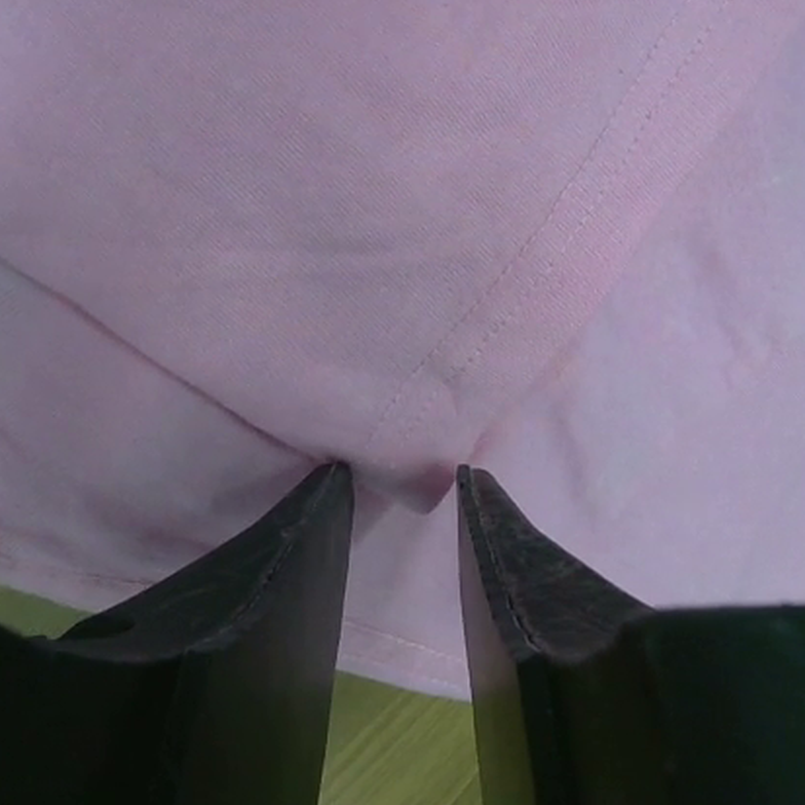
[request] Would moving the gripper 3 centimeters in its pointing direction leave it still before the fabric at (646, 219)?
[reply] Yep
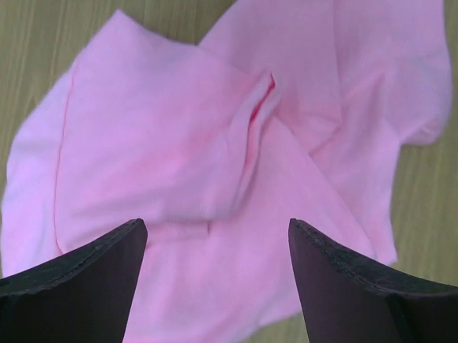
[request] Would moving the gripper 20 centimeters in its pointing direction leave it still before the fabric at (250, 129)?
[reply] Nope
